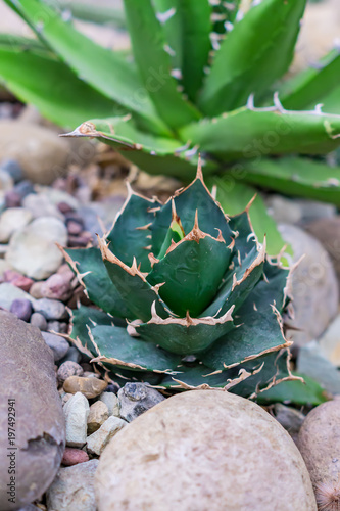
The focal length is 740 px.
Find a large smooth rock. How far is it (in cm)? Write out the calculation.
Position in the image: (310, 286)
Opposite edges: (301, 229), (316, 337)
Size in the image = √((316 − 301)² + (337 − 229)²) = 109 px
True size ≈ 10.7 cm
Depth = focal length × true size ÷ size in the image = 740 × 10.7 ÷ 109 = 72.6 cm
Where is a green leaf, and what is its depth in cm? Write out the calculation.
Position in the image: (144, 147)
Opposite edges: (81, 125), (209, 172)
Size in the image = √((209 − 81)² + (172 − 125)²) = 136 px
True size ≈ 11.9 cm
Depth = focal length × true size ÷ size in the image = 740 × 11.9 ÷ 136 = 64.8 cm
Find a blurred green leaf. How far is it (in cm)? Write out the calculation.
Position in the image: (257, 210)
Opposite edges: (214, 176), (290, 253)
Size in the image = √((290 − 214)² + (253 − 176)²) = 108 px
True size ≈ 10.2 cm
Depth = focal length × true size ÷ size in the image = 740 × 10.2 ÷ 108 = 69.9 cm
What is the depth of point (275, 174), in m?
0.69
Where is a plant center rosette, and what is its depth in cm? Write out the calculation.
Position in the image: (184, 296)
Opposite edges: (65, 249), (288, 356)
Size in the image = √((288 − 65)² + (356 − 249)²) = 247 px
True size ≈ 17.7 cm
Depth = focal length × true size ÷ size in the image = 740 × 17.7 ÷ 247 = 53.0 cm
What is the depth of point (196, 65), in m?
0.71
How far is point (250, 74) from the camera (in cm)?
66.8
